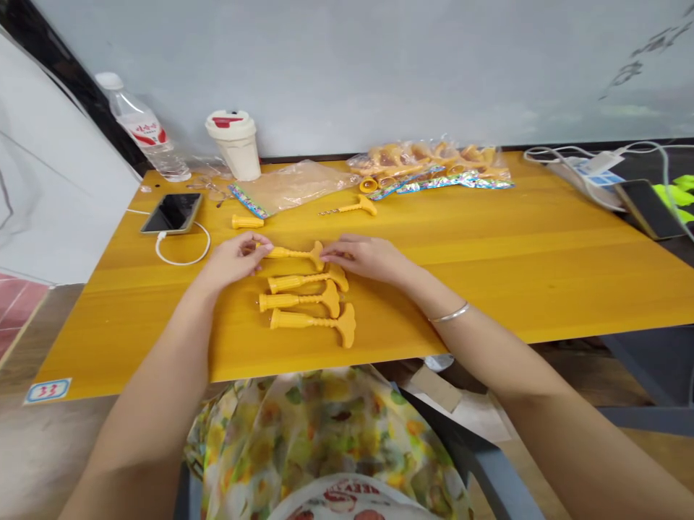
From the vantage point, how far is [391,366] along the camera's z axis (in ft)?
3.220

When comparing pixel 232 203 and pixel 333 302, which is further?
pixel 232 203

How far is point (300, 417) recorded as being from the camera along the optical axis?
0.369m

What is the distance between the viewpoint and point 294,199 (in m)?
0.444

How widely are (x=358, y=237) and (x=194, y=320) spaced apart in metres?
0.247

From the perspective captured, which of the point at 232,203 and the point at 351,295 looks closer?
the point at 351,295

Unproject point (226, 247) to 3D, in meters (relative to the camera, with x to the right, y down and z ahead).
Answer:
(-0.164, -0.022, 0.291)

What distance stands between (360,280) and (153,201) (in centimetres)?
48.0

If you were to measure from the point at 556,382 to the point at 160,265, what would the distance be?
0.541 metres

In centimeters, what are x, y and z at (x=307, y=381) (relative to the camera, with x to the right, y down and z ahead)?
(-6.9, 27.4, 38.6)

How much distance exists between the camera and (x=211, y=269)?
27.2cm

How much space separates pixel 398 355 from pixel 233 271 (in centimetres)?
26.1

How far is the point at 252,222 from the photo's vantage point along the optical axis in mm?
401

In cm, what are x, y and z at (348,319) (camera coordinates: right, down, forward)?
(0.0, 10.9, 32.1)

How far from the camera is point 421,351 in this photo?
32.1 centimetres

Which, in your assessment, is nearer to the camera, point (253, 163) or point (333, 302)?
point (333, 302)

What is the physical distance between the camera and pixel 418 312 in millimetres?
348

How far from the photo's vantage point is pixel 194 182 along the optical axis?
0.472 m

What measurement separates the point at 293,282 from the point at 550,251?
1.480ft

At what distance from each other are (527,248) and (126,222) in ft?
2.427

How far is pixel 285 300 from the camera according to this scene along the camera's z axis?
310 mm
